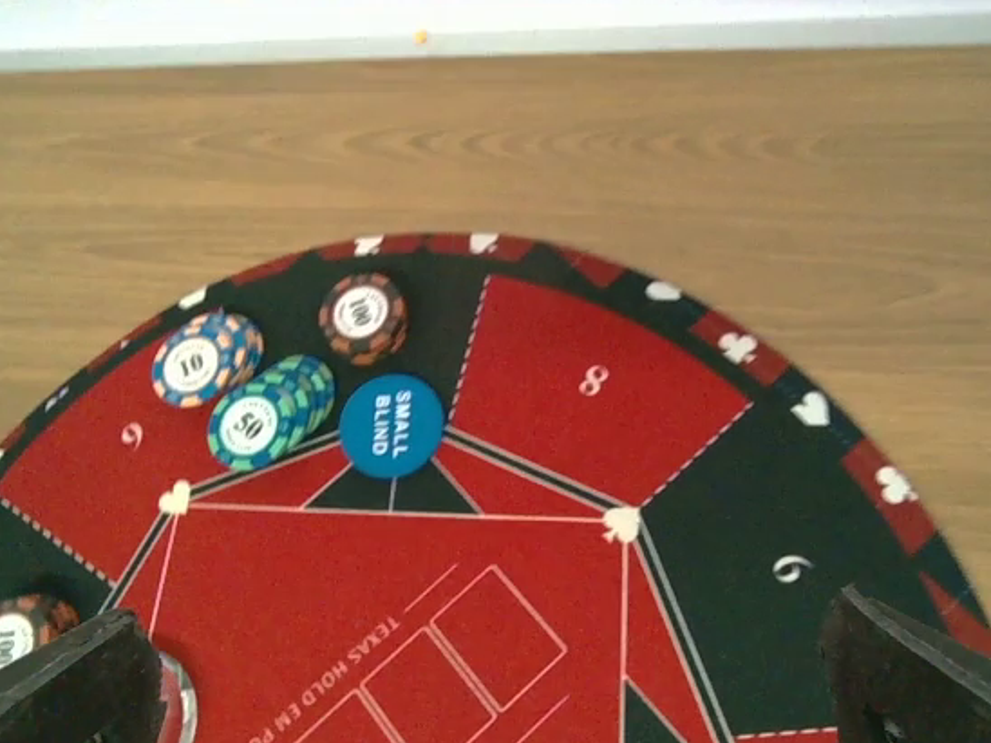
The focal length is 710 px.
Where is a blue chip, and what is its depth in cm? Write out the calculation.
Pixel: (395, 416)
Edges: (392, 375), (392, 478)
Size in the image = 478 - 375 = 103 px
Actual size: about 4.8 cm
Depth = focal length * actual size / size in the image = 710 * 4.8 / 103 = 33.1 cm
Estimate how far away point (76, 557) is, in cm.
32.6
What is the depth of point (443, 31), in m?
0.401
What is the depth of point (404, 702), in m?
0.282
